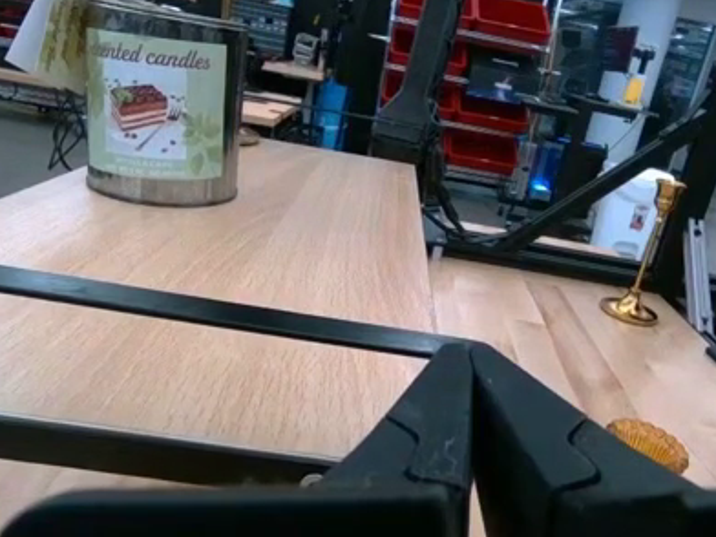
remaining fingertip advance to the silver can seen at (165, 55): 19 centimetres
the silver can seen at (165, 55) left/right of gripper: left
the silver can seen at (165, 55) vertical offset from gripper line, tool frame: up 6 centimetres
